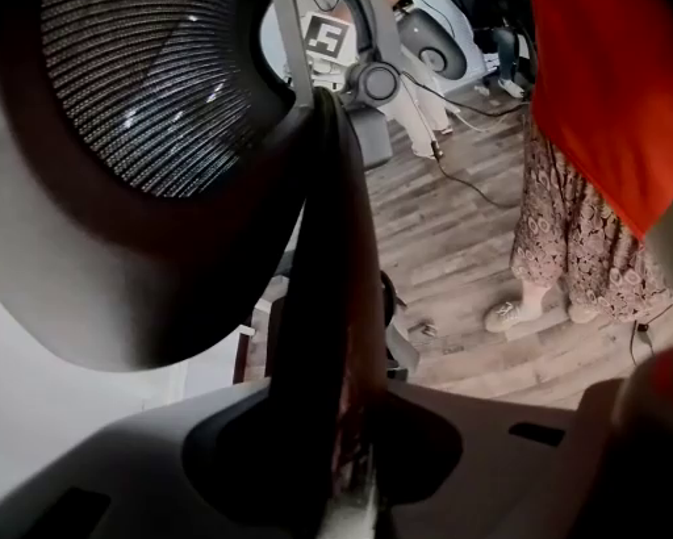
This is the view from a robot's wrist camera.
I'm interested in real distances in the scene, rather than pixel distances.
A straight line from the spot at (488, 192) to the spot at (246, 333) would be 1855 mm long.
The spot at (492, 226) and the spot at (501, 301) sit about 410 mm from each other.
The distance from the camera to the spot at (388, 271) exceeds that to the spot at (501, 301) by 403 mm.
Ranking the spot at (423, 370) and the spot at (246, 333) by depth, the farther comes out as the spot at (246, 333).
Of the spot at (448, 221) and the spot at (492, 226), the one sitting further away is the spot at (448, 221).
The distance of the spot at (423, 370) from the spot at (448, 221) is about 820 mm.
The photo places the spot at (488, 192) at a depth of 1004 mm.
